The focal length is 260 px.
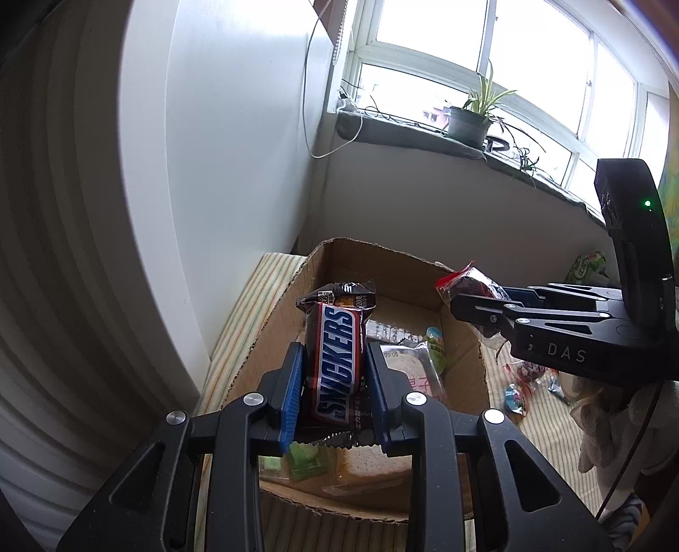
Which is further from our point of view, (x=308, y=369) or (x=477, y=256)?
(x=477, y=256)

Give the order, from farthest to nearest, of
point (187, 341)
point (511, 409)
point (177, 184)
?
1. point (511, 409)
2. point (187, 341)
3. point (177, 184)

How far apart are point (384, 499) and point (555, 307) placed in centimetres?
18.9

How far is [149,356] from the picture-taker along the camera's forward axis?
157 millimetres

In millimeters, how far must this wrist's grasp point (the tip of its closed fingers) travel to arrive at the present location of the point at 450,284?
100

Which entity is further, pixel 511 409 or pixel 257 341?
pixel 511 409

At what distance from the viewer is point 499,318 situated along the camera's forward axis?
138 mm

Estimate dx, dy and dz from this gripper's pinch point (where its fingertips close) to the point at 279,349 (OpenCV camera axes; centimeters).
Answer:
(-4.6, 2.1, 7.8)

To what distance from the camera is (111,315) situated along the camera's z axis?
13.3 cm

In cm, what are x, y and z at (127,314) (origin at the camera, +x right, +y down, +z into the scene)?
(-13.1, 2.0, 12.7)

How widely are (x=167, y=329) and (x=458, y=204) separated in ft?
2.57

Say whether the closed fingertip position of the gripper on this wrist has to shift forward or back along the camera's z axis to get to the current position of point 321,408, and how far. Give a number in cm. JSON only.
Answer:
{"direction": "back", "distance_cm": 3.5}

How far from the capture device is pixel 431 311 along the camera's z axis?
12.44 inches

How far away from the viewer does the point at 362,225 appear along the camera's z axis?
30.87 inches

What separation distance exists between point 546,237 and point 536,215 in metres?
0.11

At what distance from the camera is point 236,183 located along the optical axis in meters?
0.22

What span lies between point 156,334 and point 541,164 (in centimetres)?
197.5

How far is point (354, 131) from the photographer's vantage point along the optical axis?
61.2 cm

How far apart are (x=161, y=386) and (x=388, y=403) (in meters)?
0.22

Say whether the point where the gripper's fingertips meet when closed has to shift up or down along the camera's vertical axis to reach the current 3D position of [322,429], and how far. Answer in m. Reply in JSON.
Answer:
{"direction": "down", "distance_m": 0.025}

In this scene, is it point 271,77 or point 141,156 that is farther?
point 271,77

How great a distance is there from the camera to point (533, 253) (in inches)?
29.76

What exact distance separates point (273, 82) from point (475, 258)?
2.643ft

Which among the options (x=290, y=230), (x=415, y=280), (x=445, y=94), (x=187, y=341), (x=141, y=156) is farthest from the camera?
(x=445, y=94)

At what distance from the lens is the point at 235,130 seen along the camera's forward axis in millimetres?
186

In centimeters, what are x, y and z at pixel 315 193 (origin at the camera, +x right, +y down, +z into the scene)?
(-5.5, -26.4, 74.2)

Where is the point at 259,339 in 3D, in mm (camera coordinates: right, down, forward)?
(-52, 39, 171)
